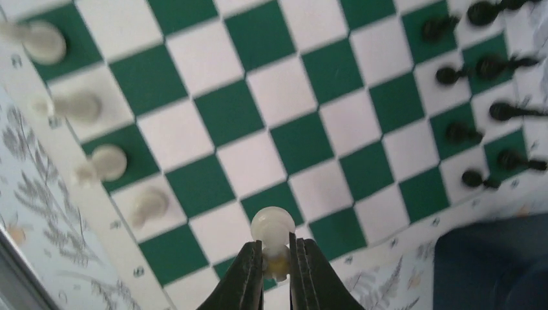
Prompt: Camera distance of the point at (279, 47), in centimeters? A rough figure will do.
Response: 18

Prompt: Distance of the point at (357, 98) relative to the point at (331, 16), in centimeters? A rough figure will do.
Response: 6

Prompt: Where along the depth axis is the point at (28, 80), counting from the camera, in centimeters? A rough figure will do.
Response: 16

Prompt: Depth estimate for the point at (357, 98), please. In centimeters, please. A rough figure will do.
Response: 19

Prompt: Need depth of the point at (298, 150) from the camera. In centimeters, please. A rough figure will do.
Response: 19

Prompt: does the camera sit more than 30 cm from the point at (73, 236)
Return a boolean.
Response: false

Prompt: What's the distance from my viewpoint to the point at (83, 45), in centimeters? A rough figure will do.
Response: 16

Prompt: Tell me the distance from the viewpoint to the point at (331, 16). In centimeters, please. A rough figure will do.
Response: 18

